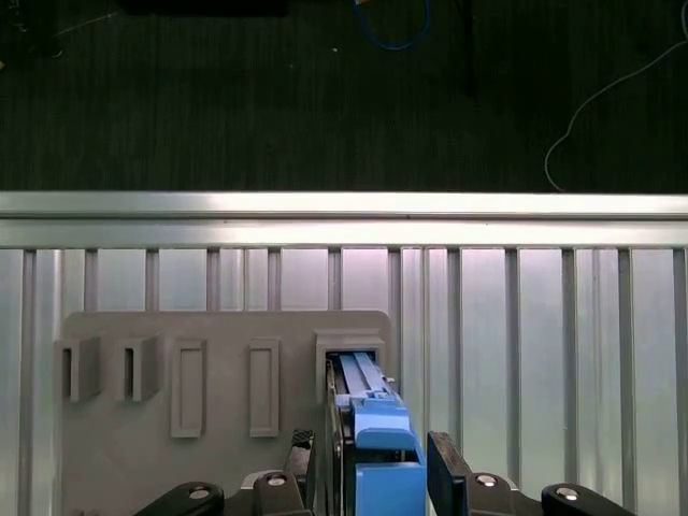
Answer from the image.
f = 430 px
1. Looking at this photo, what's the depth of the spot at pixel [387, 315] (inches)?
approx. 10.8 inches
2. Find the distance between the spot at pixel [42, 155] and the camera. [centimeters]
approx. 106.1 centimeters
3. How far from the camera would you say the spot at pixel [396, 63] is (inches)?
approx. 43.8 inches
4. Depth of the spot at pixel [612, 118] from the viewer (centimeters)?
approx. 114.4 centimeters
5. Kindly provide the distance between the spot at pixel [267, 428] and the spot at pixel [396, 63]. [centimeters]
approx. 107.5 centimeters
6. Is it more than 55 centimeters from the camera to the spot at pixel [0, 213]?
no
